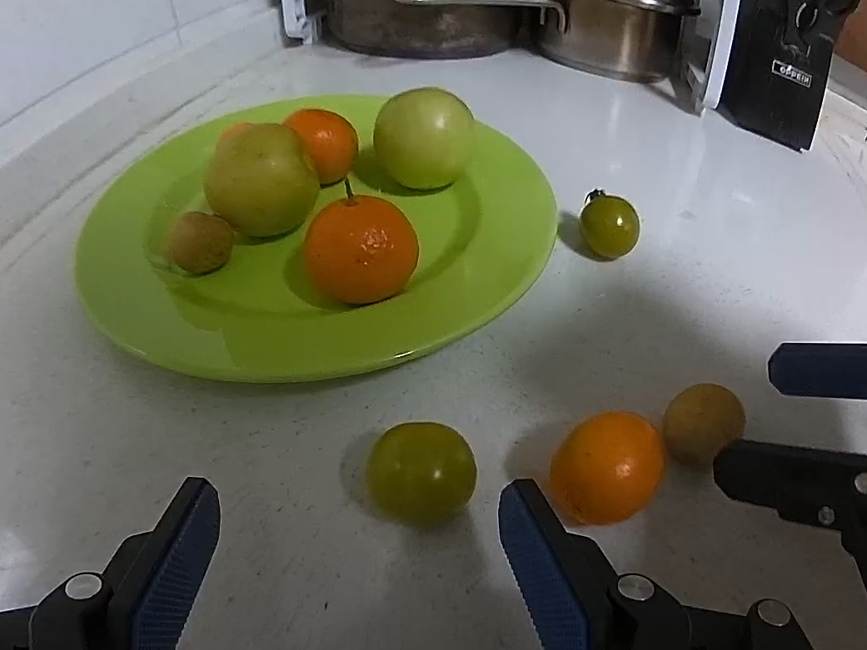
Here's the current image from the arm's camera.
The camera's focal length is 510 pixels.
Operator: Moving rightward in the image from the lone fruit at (610,225), is the gripper heading away from or toward the small fruit at (421,473)?
(A) away from
(B) toward
Robot: (A) away from
Operator: Would the lone fruit at (610,225) sit on the right once the photo is rotated through 180 degrees?
(A) no
(B) yes
Robot: (A) no
Operator: If a fog effect that thickens with distance were added to this image, which of the orange at (608,468) or the lone fruit at (610,225) would look more washed out?
(A) the orange
(B) the lone fruit
Robot: (B) the lone fruit
Operator: Which has less clearance from the photo's bottom edge, the lone fruit at (610,225) or the small fruit at (421,473)?
(A) the small fruit
(B) the lone fruit
Robot: (A) the small fruit
Operator: If the items were numbered upward starting from the bottom of the picture, which of the small fruit at (421,473) or the lone fruit at (610,225) gets the smaller number?
(A) the lone fruit
(B) the small fruit
Robot: (B) the small fruit
Operator: If a background remover erased everything farther away than the nearer of the small fruit at (421,473) and the lone fruit at (610,225), would the small fruit at (421,473) be erased?
(A) yes
(B) no
Robot: (B) no
